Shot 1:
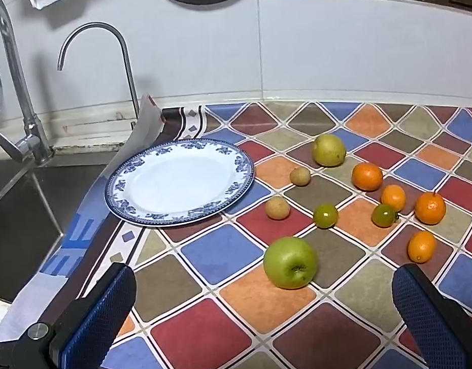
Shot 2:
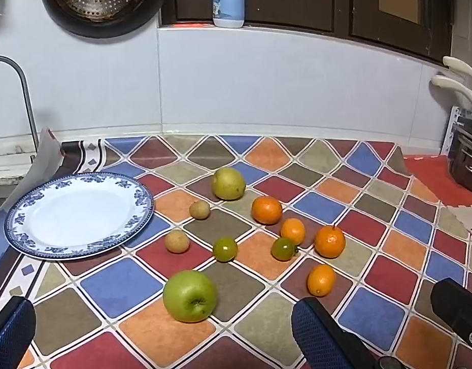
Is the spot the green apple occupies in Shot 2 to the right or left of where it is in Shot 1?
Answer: left
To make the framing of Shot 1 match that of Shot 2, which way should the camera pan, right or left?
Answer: right
